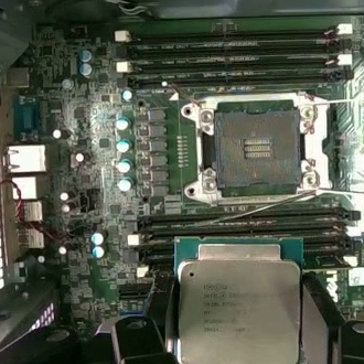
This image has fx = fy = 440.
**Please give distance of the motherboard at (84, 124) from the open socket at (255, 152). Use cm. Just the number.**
12.0

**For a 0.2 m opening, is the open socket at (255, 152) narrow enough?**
yes

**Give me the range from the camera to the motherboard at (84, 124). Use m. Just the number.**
0.303

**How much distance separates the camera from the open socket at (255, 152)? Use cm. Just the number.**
30.4

